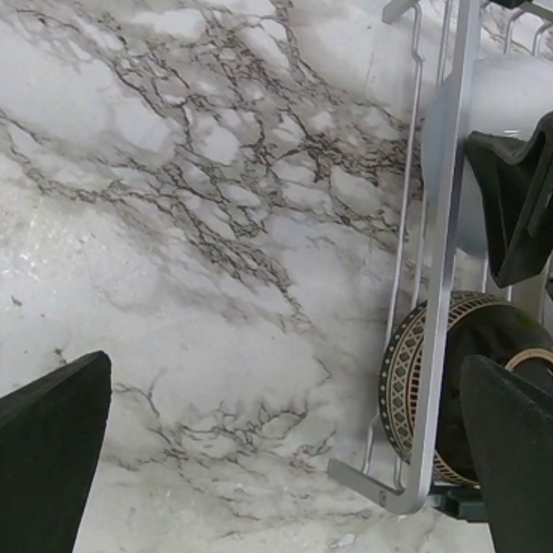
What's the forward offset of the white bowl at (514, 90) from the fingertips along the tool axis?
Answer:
Still 0.191 meters.
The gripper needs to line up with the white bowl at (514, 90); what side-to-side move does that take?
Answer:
Maybe 0.111 meters right.
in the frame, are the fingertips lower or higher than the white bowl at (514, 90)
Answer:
The fingertips are lower in the frame.
